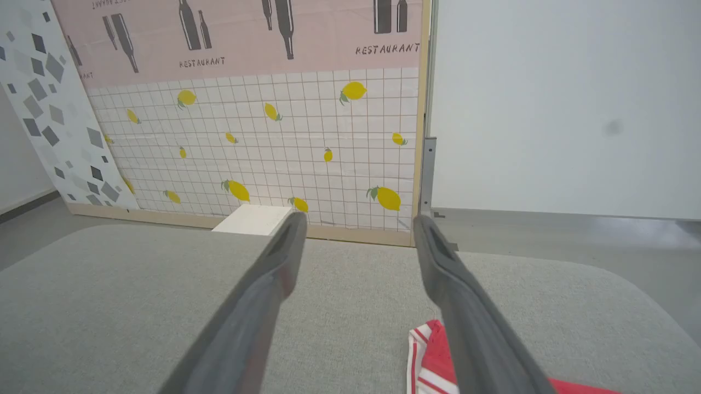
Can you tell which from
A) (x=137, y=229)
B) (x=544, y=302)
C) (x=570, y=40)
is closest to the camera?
(x=544, y=302)

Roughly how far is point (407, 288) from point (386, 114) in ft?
1.891

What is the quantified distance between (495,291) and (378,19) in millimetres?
695

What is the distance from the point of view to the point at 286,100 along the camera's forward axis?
852 millimetres

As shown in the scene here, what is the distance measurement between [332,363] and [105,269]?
1.354 feet

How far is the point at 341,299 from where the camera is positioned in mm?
347

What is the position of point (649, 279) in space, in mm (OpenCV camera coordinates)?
(931, 263, 797)

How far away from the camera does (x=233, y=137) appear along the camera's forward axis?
3.131 feet

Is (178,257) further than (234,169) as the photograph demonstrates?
No

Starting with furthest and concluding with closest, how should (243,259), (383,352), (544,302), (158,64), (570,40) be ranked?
(158,64) → (570,40) → (243,259) → (544,302) → (383,352)

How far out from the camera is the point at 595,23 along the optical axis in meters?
0.719

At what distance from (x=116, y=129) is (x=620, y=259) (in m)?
1.918

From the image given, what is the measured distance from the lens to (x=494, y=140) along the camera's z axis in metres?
0.922

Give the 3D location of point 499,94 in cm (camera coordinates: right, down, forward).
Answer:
(47.6, -32.3, 85.5)

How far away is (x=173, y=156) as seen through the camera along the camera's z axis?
1.053 m

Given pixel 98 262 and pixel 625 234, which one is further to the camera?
pixel 625 234

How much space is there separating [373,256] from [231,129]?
2.480ft

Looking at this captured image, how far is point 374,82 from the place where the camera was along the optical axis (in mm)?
772

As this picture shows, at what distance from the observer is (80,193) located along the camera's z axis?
1292 millimetres

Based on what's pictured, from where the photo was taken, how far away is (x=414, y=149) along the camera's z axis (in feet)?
2.733

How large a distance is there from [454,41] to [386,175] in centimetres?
45.6

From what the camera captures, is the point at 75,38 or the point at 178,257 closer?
the point at 178,257

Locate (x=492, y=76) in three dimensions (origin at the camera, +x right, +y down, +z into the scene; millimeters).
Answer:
(443, -372, 835)
